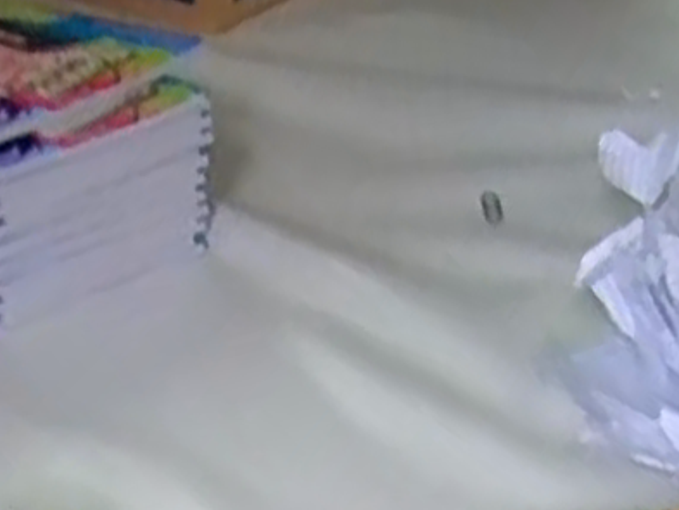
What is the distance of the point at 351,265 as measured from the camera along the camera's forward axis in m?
0.798

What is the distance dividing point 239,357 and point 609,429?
0.733 feet

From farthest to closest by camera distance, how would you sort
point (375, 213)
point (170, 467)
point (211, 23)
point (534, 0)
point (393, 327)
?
point (534, 0), point (211, 23), point (375, 213), point (393, 327), point (170, 467)

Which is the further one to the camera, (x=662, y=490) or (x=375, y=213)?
(x=375, y=213)

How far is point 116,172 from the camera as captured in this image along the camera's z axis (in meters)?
0.761

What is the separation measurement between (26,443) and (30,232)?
0.128 m

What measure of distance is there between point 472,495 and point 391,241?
262 mm

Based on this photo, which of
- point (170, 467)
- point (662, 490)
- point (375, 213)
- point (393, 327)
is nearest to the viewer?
point (662, 490)

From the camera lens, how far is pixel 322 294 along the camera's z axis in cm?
77.7

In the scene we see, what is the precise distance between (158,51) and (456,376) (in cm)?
29.1

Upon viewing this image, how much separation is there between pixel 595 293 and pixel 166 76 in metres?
0.308

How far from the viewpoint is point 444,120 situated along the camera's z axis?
1.017 meters

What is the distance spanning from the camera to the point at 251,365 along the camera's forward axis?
2.376ft

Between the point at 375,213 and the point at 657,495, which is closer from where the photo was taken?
the point at 657,495

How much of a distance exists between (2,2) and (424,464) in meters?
0.845

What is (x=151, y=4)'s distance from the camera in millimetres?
1204

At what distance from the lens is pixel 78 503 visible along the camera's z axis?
0.640 meters

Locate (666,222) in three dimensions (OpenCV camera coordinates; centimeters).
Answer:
(16.7, -1.7, 63.4)

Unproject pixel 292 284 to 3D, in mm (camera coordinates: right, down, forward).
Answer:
(-28, 18, 790)

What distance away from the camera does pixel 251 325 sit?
2.484 feet

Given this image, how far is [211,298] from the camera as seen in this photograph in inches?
30.91

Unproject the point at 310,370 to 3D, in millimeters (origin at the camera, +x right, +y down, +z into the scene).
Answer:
(-16, 65, 709)

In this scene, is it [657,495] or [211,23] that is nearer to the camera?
[657,495]
